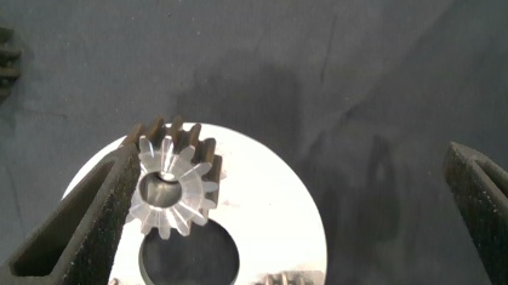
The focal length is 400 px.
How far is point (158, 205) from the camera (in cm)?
14.3
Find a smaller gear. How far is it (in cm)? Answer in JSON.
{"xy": [175, 195], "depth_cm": 14.4}
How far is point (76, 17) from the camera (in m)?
0.182
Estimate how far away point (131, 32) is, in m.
0.183
